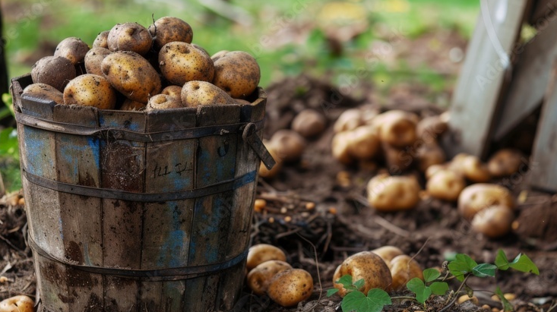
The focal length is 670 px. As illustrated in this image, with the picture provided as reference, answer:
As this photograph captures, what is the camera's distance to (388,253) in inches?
139

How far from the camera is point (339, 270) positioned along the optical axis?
319cm

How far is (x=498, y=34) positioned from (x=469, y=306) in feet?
9.01

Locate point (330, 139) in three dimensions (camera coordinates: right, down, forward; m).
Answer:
(0.47, -0.15, 5.92)

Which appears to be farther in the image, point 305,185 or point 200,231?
point 305,185

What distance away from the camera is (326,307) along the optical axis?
3.05 metres

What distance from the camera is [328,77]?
782cm

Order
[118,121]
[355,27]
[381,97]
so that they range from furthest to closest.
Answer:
[355,27]
[381,97]
[118,121]

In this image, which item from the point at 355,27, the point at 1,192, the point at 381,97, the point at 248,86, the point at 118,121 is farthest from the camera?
the point at 355,27

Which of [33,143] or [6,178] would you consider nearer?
[33,143]

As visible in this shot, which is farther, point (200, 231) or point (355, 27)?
point (355, 27)

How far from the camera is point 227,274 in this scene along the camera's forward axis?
2977mm

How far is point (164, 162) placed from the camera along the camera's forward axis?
2576 mm

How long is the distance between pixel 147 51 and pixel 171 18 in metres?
0.20

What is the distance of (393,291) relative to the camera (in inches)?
122

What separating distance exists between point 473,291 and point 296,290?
32.7 inches

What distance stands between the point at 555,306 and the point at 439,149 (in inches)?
77.2

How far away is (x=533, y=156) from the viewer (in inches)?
194

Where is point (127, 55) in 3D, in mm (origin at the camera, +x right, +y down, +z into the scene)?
(-614, -408, 2742)

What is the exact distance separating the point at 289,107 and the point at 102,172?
12.7 feet

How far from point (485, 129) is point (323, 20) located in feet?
22.1

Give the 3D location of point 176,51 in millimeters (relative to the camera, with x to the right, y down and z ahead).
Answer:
(-430, -444, 2842)

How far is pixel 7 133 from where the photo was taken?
12.4ft
